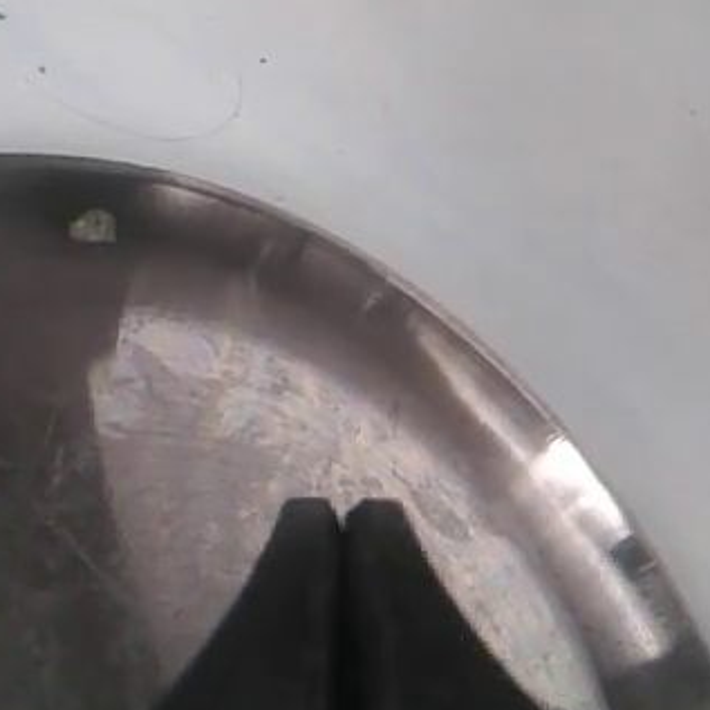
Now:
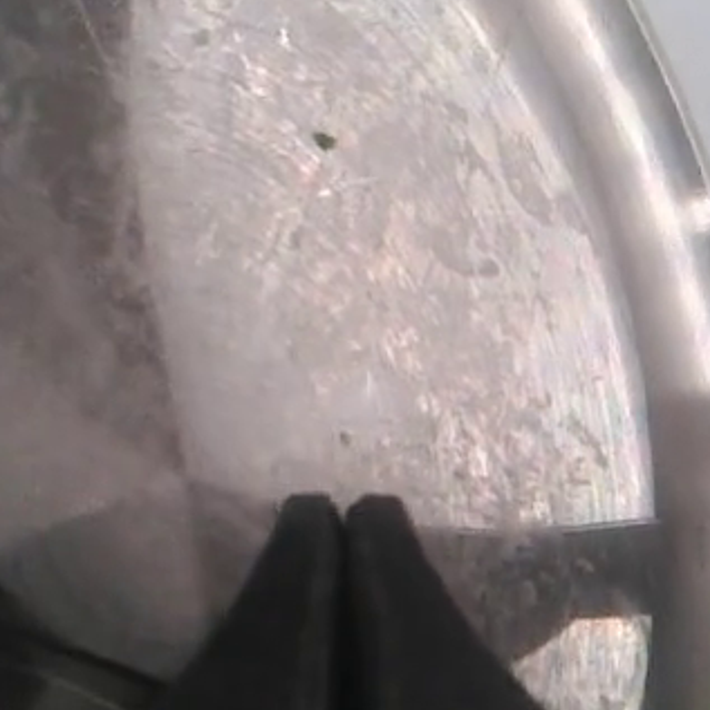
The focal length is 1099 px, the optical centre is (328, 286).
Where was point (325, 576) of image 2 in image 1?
on the gripper
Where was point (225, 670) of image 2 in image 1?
on the gripper
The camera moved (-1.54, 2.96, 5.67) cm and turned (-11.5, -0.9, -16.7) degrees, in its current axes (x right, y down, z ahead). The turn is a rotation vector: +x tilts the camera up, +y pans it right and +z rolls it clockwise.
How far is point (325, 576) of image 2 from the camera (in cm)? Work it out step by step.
In image 1: it moves with the camera, so can't triangulate
Depth ≈ 9.7 cm
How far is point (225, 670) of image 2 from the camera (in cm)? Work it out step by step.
In image 1: it moves with the camera, so can't triangulate
Depth ≈ 8.2 cm
